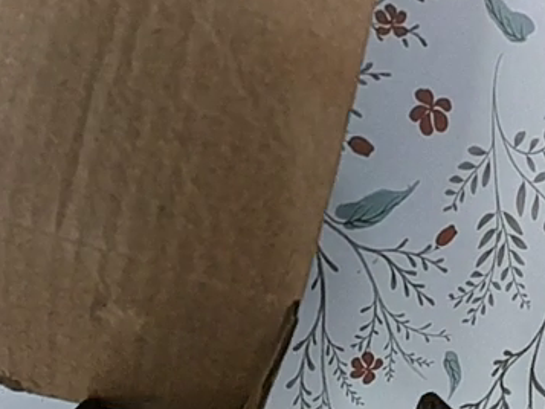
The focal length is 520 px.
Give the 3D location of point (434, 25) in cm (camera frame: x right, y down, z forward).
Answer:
(6.0, -6.5, 17.8)

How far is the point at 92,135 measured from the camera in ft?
0.234

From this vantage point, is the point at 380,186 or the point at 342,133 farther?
the point at 380,186

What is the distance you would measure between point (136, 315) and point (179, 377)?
1.5cm

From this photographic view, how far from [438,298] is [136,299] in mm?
152

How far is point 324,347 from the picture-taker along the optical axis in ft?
0.665

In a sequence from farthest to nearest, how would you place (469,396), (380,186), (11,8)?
(469,396) > (380,186) > (11,8)

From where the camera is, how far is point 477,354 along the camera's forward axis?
0.678ft

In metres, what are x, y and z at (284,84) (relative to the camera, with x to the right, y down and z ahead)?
(0.002, -0.017, 0.074)

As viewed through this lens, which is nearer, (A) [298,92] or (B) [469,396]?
(A) [298,92]

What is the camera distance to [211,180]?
7.4 centimetres

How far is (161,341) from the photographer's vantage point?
8.2 cm

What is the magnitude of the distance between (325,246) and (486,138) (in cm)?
7.4

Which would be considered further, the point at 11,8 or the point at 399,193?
the point at 399,193

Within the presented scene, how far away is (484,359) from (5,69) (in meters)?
0.210

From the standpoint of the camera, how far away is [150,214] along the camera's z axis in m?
0.074

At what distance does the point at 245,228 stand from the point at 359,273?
0.128 meters

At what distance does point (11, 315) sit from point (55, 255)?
17 mm

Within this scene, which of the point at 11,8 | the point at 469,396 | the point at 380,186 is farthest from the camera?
the point at 469,396

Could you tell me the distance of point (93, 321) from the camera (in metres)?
0.080

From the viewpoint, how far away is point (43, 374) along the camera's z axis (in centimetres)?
8.7

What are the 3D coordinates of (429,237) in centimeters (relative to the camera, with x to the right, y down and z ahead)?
(6.0, 1.3, 19.4)

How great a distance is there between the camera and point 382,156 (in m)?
0.187
